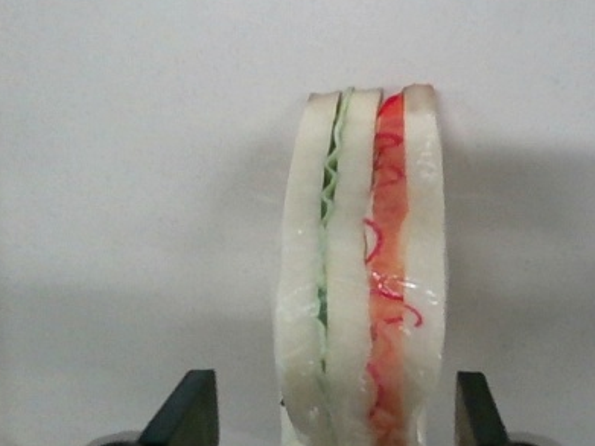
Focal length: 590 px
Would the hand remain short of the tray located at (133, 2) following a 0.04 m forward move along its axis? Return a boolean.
True
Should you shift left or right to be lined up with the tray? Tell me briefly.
Confirmed: left.
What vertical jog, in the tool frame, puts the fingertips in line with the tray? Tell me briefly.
0.115 m up in the tool frame.
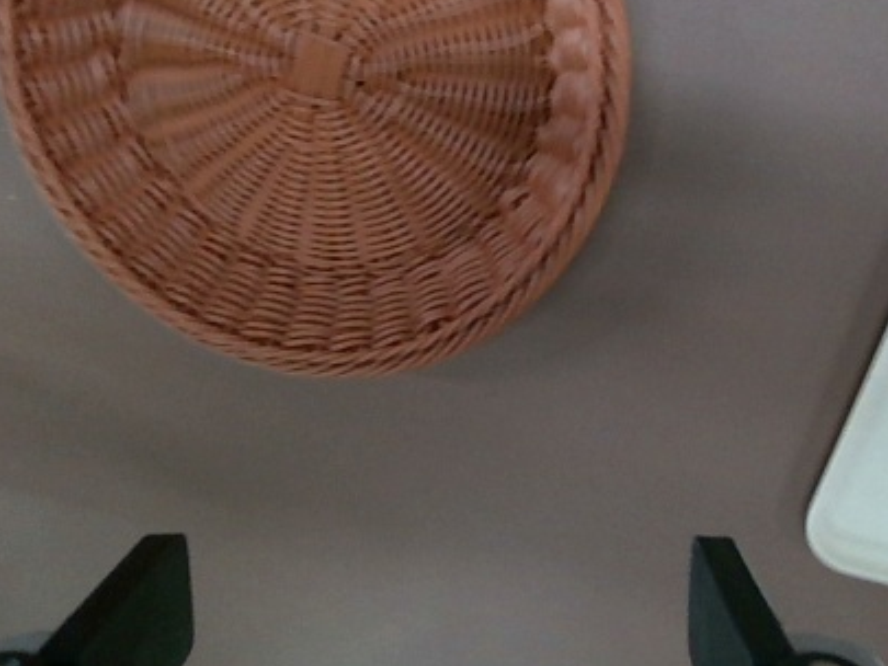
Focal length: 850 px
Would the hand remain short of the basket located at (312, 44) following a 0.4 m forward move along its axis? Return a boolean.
False
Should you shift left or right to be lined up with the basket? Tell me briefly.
Confirmed: left.
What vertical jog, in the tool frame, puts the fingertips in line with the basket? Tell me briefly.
0.122 m up in the tool frame.
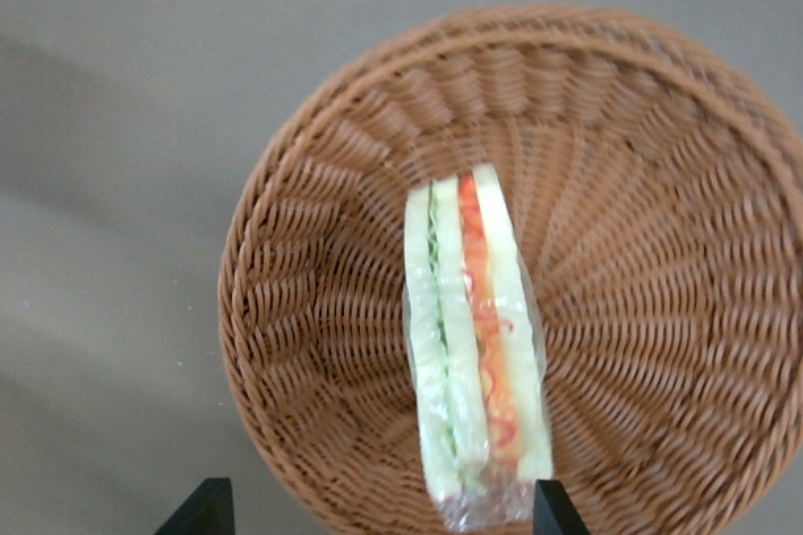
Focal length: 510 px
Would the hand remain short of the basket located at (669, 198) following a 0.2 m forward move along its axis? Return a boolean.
False
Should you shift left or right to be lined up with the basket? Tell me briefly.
Confirmed: right.
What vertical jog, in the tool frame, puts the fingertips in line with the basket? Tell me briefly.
0.099 m up in the tool frame.
